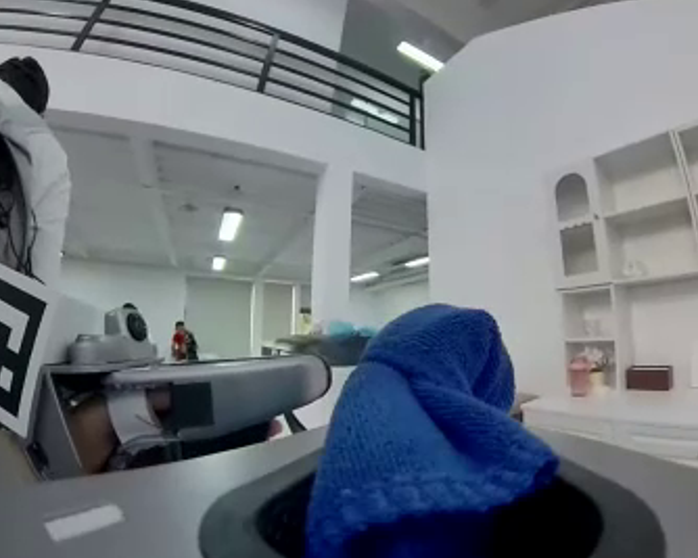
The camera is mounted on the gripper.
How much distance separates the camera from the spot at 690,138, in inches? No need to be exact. That's 31 in.
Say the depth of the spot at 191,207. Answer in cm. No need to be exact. 358 cm from the camera.
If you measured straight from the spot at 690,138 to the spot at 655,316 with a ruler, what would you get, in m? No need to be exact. I'd say 0.87 m.
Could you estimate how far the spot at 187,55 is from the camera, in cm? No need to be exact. About 231 cm from the camera.
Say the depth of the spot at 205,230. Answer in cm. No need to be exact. It's roughly 469 cm from the lens.
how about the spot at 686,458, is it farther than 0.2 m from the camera yes
